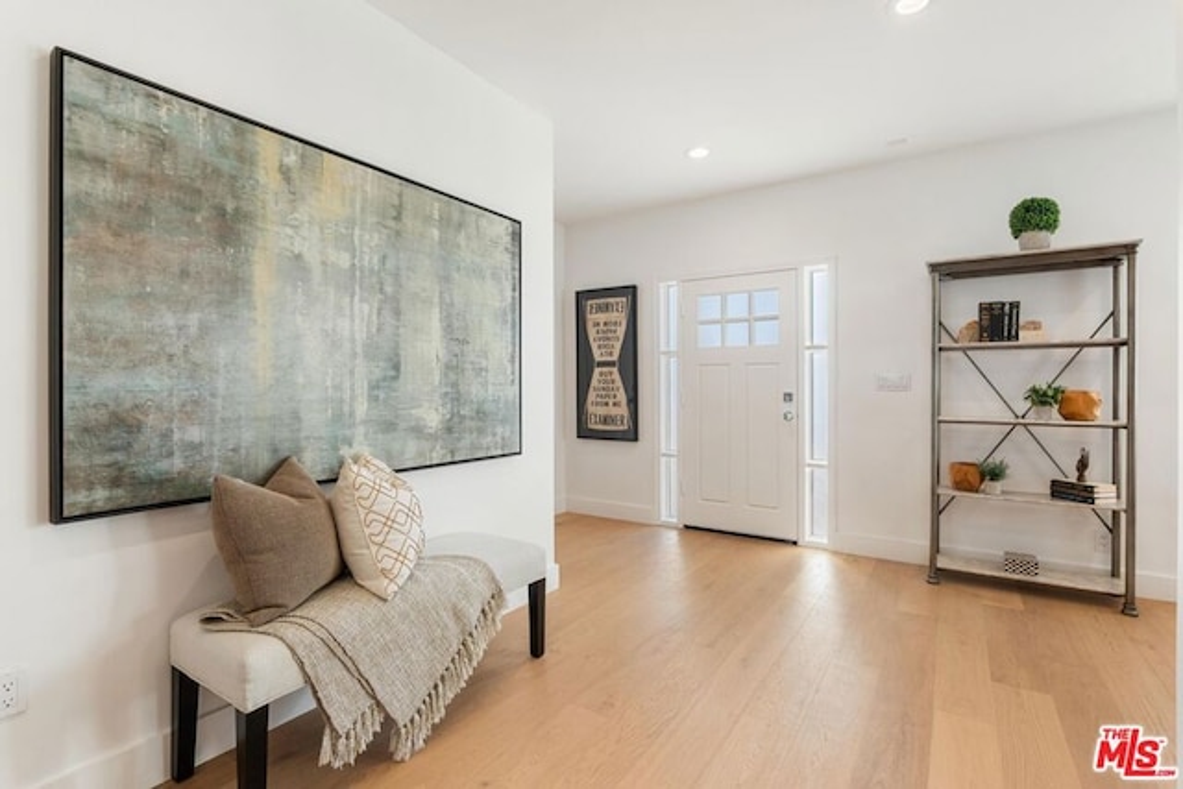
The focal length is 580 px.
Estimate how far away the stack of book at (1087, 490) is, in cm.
301.2
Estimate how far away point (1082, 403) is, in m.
3.05
